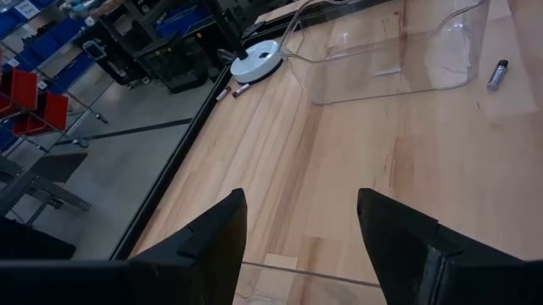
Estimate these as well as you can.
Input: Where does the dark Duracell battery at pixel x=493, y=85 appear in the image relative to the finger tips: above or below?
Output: Above
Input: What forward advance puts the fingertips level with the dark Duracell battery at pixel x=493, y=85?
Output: 23.0 cm
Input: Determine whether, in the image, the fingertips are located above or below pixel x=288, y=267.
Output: Above
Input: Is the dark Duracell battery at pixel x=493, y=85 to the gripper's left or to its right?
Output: Right
